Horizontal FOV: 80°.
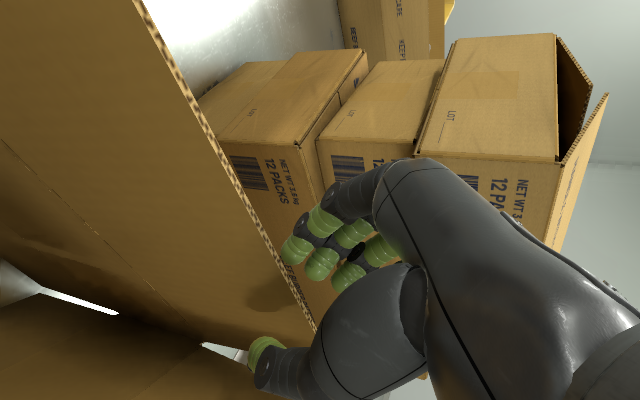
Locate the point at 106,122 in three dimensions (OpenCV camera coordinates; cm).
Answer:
(-6.8, -2.5, 12.2)

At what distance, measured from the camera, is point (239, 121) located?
0.404m

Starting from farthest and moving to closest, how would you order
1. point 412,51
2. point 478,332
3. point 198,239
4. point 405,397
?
1. point 405,397
2. point 412,51
3. point 198,239
4. point 478,332

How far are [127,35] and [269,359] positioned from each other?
0.119 m

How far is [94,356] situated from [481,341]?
0.274 metres

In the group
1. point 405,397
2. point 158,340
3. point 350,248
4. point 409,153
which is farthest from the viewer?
point 405,397

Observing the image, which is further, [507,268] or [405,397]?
[405,397]

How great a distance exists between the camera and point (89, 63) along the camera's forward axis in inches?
4.12

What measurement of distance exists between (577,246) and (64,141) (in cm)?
282.5

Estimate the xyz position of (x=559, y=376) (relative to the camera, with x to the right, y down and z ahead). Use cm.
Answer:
(3.9, 2.9, 6.3)

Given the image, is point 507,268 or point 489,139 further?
point 489,139

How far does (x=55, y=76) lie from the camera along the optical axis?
4.43 inches

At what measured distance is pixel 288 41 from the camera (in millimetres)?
697

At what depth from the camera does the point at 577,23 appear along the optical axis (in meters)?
2.389

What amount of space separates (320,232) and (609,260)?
2709mm

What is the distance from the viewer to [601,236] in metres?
2.403

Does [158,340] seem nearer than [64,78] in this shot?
No

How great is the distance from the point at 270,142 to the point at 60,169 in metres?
0.220

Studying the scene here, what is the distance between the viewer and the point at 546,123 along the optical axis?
28.5 cm

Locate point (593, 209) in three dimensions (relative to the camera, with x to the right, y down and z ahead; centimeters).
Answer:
(183.4, 6.4, 257.8)

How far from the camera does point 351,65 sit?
0.451m

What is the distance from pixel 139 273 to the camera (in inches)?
8.35

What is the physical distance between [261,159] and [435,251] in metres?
0.302
